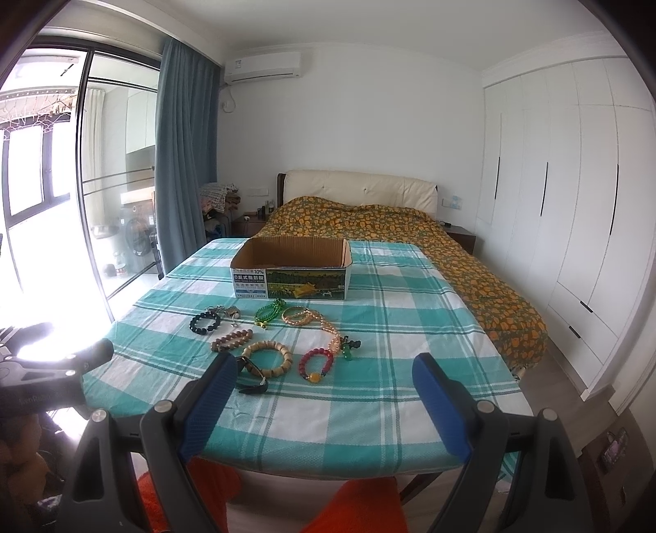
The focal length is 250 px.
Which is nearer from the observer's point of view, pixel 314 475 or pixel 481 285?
pixel 314 475

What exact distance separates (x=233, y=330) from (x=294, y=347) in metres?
0.14

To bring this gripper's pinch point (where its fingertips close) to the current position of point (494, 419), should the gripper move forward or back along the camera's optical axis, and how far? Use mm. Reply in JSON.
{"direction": "back", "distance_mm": 62}

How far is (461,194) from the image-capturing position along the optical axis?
257.4 cm

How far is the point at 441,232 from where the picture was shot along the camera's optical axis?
2239mm

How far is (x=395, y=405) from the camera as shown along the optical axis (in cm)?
33.4

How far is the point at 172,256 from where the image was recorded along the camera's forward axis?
1.88 m

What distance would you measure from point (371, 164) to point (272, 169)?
3.620 feet

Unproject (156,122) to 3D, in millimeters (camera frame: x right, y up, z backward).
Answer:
(-1336, 1291, -1373)

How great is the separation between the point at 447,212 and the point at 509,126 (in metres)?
1.36

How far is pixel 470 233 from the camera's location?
2561mm

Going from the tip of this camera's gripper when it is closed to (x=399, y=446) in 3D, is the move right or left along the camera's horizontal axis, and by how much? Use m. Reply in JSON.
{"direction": "right", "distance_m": 0.100}

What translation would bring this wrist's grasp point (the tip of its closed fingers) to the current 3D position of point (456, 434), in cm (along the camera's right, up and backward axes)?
(4.8, -1.9, 5.8)

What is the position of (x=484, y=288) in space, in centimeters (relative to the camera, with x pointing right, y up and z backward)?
(94.3, -3.0, -126.4)

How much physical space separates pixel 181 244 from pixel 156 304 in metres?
1.58

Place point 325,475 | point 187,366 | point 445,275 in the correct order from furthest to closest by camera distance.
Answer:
point 445,275, point 187,366, point 325,475

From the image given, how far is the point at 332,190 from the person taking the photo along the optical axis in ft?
8.20

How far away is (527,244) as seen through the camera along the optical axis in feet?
5.67

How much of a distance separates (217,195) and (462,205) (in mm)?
2839

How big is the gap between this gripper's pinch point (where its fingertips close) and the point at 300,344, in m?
0.34

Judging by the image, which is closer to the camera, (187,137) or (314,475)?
(314,475)

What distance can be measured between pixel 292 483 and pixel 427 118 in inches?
129.06

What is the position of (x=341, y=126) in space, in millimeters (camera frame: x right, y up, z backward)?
(195, 1694, -2344)

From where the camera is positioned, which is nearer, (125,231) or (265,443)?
(265,443)

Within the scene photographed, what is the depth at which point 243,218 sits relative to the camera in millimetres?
2704

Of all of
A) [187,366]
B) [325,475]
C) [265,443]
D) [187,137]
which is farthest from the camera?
[187,137]

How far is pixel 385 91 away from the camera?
6.925 feet
